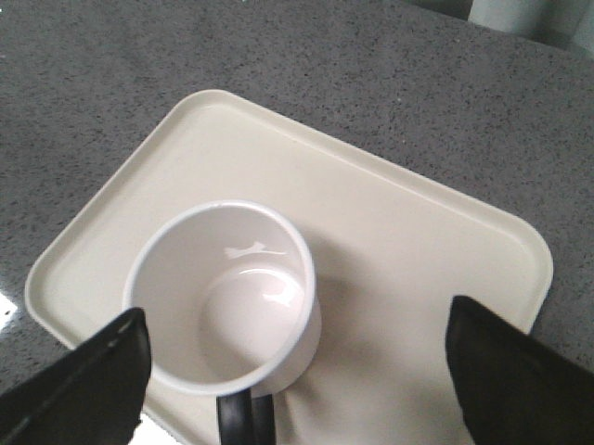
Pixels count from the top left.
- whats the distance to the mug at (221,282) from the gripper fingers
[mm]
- Looks like 207mm.
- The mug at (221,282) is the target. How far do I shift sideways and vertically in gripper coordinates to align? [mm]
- You'd move 55mm to the left and 85mm down.
